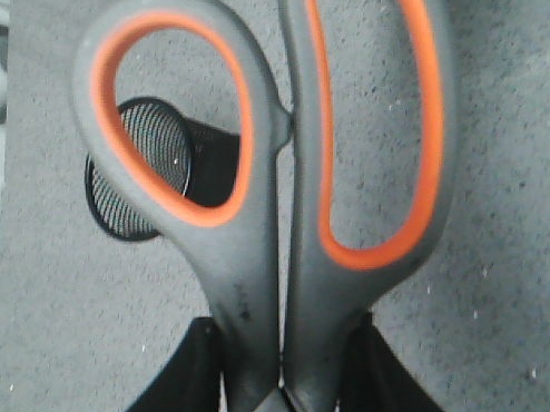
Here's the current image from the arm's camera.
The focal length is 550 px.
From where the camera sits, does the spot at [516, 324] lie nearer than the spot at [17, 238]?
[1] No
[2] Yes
2
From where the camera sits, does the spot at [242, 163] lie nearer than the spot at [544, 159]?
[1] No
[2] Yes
2
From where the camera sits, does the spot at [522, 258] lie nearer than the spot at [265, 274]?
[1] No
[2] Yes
1
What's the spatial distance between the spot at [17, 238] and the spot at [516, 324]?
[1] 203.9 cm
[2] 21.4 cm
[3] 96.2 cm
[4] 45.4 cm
4
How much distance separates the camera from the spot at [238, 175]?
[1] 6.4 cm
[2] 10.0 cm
2
